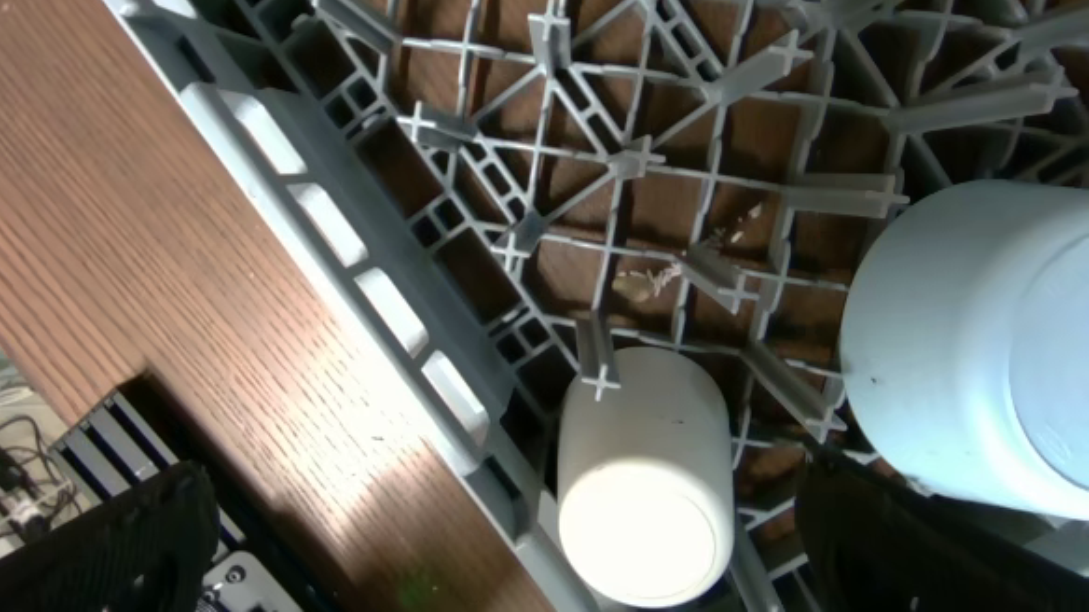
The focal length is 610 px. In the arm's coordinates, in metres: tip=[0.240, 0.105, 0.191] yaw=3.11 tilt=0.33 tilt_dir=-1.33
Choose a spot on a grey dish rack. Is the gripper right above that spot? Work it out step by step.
Grey dish rack: pixel (234, 12)
Going straight down, the gripper lands at: (533, 291)
Error right in the image ≈ -0.137 m
Error up in the image ≈ 0.127 m
Image right, in the arm's axes = (cos(yaw), sin(yaw)) = (cos(3.11), sin(3.11)) = (-1.000, 0.032)
Image up, in the arm's axes = (-sin(yaw), cos(yaw)) = (-0.032, -1.000)
Move = error right × image right + error up × image up = -0.137 × (-1.000, 0.032) + 0.127 × (-0.032, -1.000) = (0.133, -0.131) m
New position = tip + move = (0.240, 0.105) + (0.133, -0.131) = (0.373, -0.026) m
Length of the move = √(0.133² + (-0.131)²) = 0.187 m
Lined up (within 0.02 m)? 0.187 ≥ 0.02, so no
